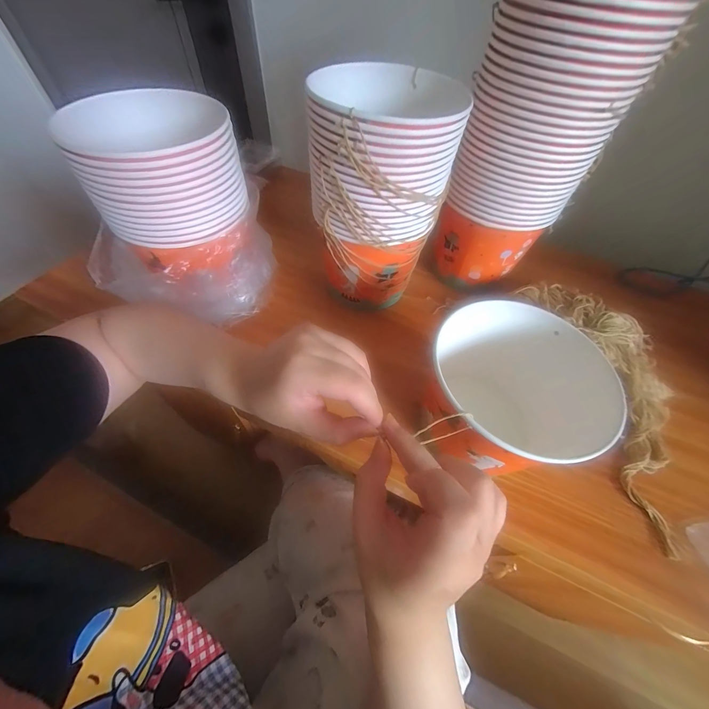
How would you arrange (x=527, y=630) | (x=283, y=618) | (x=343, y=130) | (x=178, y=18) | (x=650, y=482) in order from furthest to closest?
1. (x=527, y=630)
2. (x=178, y=18)
3. (x=283, y=618)
4. (x=650, y=482)
5. (x=343, y=130)

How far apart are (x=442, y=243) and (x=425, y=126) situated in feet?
0.72

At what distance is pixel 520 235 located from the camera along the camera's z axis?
0.41 m

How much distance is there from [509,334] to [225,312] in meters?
0.37

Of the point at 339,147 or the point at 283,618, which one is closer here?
the point at 339,147

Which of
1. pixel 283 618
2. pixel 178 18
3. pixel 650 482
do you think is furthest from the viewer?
pixel 178 18

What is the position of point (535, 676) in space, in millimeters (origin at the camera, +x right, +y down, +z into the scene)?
(468, 832, 776)

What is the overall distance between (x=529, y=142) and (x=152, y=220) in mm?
460

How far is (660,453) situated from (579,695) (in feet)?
2.94

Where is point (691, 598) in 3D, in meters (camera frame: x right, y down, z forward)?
(0.321, 0.233, 0.287)

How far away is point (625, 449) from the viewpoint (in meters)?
0.36

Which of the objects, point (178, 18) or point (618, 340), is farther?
point (178, 18)

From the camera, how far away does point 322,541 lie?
1.284 feet

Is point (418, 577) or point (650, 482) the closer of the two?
point (418, 577)

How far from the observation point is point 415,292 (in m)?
0.50

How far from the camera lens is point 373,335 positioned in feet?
1.46

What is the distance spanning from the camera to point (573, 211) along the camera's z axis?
659 millimetres

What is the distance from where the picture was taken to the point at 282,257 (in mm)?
541

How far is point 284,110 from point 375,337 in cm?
74.7

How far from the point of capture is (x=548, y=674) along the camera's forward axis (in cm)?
80.5

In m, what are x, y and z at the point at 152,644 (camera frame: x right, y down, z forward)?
(-0.165, 0.237, 0.245)

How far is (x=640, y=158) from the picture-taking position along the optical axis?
570 millimetres

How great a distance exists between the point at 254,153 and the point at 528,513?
2.813 feet
